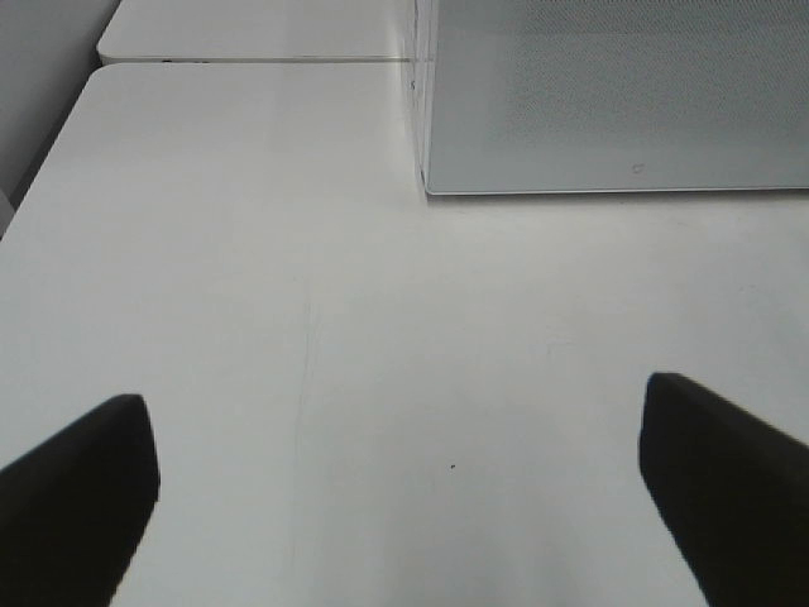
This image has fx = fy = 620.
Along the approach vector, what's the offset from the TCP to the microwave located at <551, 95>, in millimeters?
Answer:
Around 375mm forward.
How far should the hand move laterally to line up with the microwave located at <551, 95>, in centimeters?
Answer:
My estimate is 11.6cm right.
